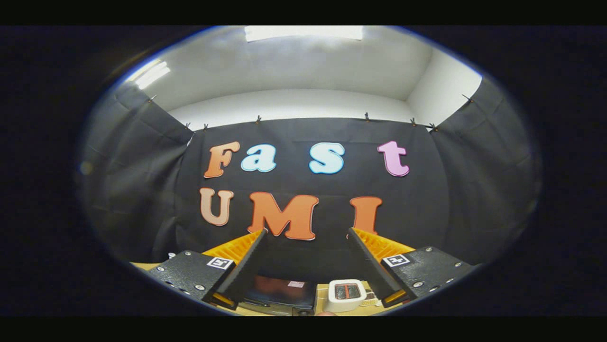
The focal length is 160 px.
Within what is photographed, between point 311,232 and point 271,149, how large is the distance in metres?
0.62

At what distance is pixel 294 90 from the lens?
2.23m

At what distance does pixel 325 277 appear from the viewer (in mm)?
664

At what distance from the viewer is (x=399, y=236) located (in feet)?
2.25

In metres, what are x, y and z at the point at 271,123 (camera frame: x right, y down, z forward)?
(-0.257, -0.449, 1.045)

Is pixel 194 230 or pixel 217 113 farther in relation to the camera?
pixel 217 113

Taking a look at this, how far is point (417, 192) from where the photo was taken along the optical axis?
0.76 meters

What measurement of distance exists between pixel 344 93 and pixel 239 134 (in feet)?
6.83

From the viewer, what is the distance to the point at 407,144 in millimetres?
874

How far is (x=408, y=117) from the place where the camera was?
2.14 meters

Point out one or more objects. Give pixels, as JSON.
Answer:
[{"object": "dark toaster oven", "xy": [280, 292]}, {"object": "light wooden table", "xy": [142, 266]}, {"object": "small white tray", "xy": [346, 294]}]

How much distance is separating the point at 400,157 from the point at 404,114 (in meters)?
2.08

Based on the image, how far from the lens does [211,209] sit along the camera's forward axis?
2.848 feet

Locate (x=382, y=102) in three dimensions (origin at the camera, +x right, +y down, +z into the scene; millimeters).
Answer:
(1337, -1512, 2220)

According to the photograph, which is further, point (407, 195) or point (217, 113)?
point (217, 113)

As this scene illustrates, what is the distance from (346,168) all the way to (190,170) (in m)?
1.17

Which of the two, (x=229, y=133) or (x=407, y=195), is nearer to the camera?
(x=407, y=195)

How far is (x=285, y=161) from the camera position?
90.9cm
